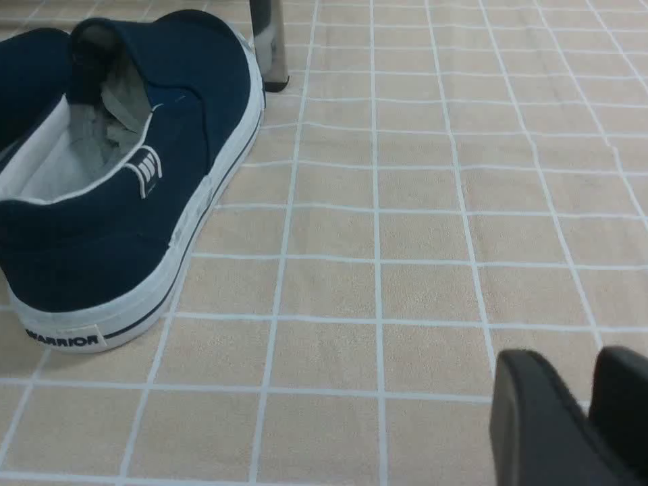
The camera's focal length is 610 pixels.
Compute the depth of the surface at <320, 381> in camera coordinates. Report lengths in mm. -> Depth: 252 mm.
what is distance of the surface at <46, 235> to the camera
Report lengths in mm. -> 223 mm, roughly.
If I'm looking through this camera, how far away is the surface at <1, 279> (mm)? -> Roughly 297 mm from the viewpoint.
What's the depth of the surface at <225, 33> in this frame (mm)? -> 401 mm.
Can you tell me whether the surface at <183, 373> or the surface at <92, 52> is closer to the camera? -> It looks like the surface at <183, 373> is nearer.
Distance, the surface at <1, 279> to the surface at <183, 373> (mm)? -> I get 111 mm.
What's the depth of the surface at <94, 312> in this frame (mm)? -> 248 mm from the camera.
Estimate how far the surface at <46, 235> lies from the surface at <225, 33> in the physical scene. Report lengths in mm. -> ~225 mm
